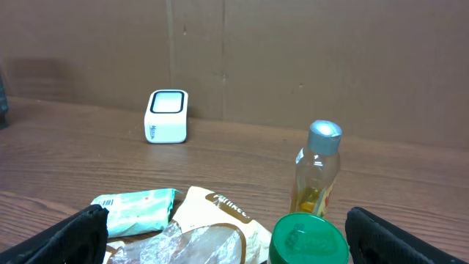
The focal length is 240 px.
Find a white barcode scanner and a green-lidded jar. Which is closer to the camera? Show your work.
White barcode scanner: at (165, 121), depth: about 50.5 cm
Green-lidded jar: at (308, 241), depth: about 20.6 cm
Compare the depths: 20.6 < 50.5
Closer to the camera: green-lidded jar
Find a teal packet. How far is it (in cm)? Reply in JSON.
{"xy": [139, 209], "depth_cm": 31.2}
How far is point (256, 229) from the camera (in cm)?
25.9
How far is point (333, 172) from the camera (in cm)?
23.8
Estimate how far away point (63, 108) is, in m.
0.70
